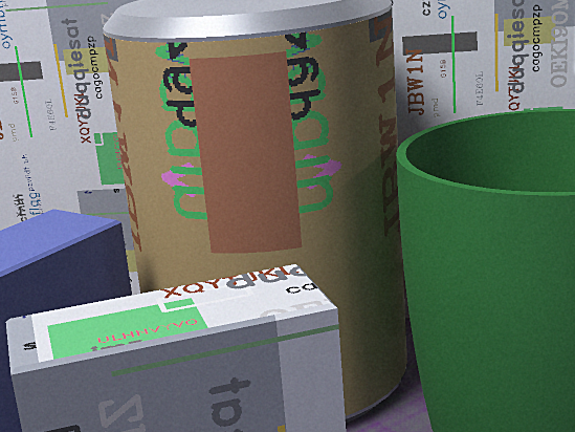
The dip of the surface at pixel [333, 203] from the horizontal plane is 90°.
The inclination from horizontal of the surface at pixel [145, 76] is 90°.
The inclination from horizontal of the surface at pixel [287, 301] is 0°.
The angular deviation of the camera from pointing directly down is 71°.
